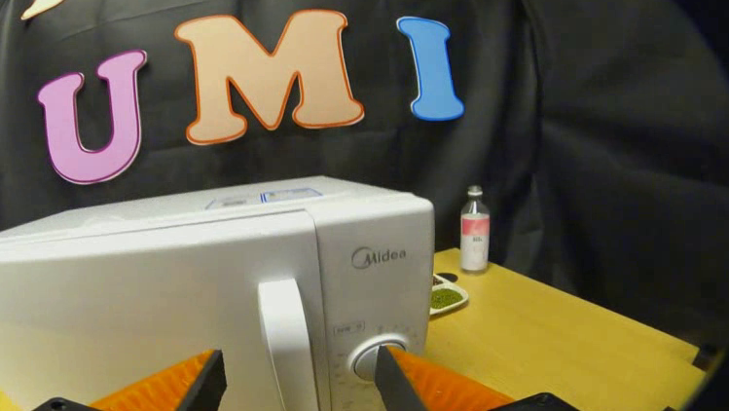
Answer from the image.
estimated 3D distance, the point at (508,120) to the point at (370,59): 41.8 centimetres
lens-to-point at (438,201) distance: 70.7 centimetres
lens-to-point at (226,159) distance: 55.1 centimetres
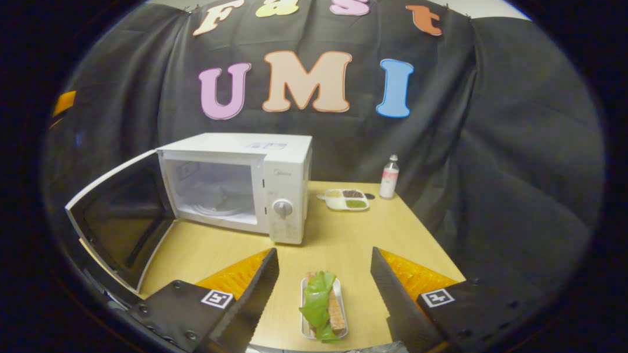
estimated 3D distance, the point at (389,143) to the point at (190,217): 86.3 centimetres
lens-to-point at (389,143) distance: 81.2 centimetres
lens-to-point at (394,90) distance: 70.9 centimetres
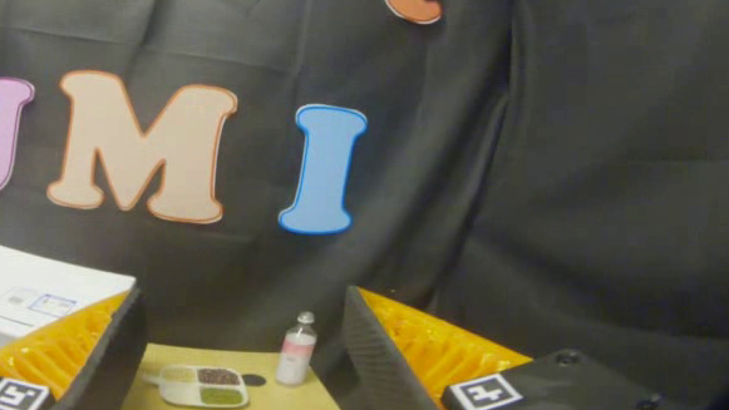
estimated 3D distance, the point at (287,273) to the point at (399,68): 60.4 centimetres
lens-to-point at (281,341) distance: 90.7 centimetres
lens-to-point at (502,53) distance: 100.8 centimetres
